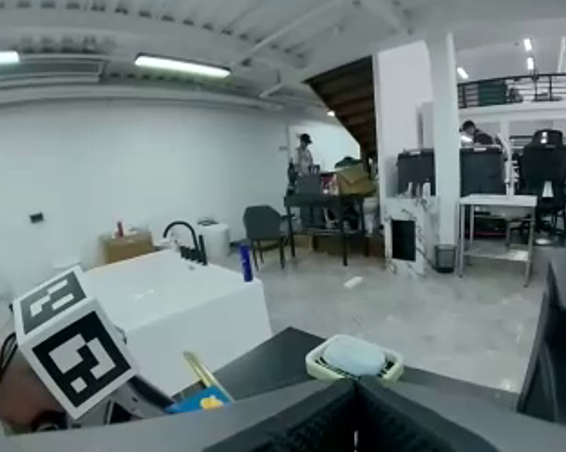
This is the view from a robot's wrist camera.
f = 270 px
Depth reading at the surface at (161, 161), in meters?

Roughly 4.77 m from the viewpoint.

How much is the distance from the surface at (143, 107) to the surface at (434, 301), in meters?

5.20 m

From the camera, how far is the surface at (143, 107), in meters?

About 4.51 m from the camera.

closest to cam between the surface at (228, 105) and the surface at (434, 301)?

I'd say the surface at (434, 301).

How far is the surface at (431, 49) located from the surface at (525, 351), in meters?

Close to 3.26 m.

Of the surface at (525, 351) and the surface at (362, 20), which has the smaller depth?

The surface at (525, 351) is in front.

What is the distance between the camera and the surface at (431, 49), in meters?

The camera is 2.59 m from the surface at (431, 49).

